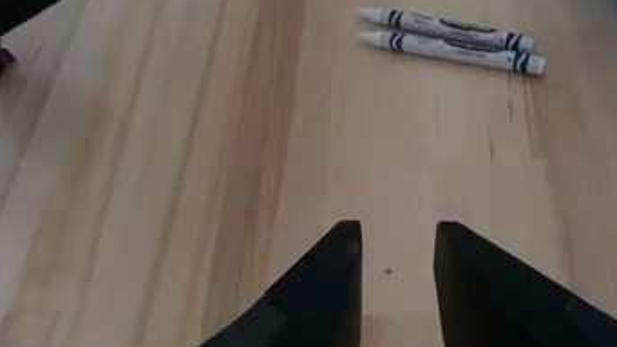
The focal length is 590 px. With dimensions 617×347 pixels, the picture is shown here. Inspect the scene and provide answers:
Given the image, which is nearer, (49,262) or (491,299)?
(491,299)

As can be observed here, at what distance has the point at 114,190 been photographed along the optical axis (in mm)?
282

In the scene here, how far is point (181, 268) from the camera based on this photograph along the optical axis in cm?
25.0

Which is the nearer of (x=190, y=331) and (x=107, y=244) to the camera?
(x=190, y=331)

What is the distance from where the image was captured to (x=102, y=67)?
1.096ft

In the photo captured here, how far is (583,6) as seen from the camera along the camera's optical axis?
0.902ft

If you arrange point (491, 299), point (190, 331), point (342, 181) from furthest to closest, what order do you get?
point (342, 181), point (190, 331), point (491, 299)

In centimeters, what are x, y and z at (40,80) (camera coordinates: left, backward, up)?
(15.1, -34.1, 5.3)

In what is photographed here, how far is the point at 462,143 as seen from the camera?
250 millimetres

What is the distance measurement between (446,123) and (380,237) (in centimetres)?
6.2

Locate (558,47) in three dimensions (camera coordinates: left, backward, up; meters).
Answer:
(-0.117, -0.265, 0.059)

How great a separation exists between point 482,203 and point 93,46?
0.243 metres

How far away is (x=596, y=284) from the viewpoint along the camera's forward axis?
0.670 feet

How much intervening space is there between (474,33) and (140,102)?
174mm

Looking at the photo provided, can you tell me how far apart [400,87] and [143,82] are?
139mm

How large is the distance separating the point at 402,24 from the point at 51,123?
0.629ft

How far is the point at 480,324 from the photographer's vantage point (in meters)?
0.080

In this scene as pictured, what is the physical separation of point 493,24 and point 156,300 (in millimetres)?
201

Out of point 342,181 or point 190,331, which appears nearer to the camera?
point 190,331

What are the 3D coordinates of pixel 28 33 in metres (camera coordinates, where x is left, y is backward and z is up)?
(0.173, -0.370, 0.087)

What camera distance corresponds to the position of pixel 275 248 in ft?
0.800

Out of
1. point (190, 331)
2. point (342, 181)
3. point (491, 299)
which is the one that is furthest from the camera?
point (342, 181)

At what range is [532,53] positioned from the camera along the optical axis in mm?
264
